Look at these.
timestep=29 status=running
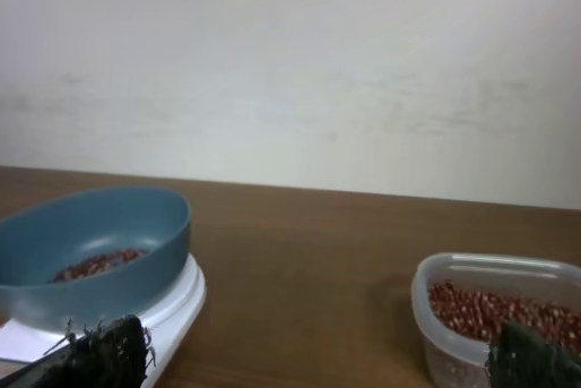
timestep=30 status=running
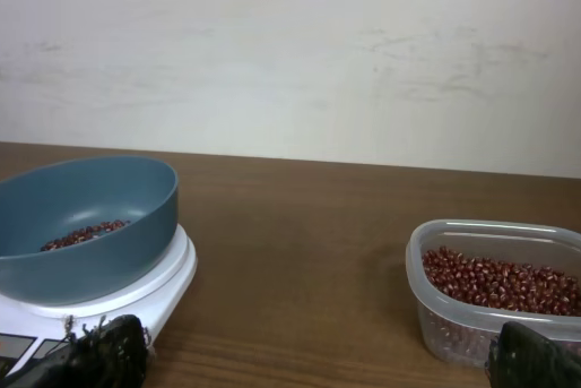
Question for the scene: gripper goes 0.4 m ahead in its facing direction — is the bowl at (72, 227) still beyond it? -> no
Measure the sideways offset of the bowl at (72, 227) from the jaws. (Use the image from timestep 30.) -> 0.252 m to the left
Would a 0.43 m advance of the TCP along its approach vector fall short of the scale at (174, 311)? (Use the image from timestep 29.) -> no
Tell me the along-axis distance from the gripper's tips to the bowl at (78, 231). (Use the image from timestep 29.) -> ~0.253 m
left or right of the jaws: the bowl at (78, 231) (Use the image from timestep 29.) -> left
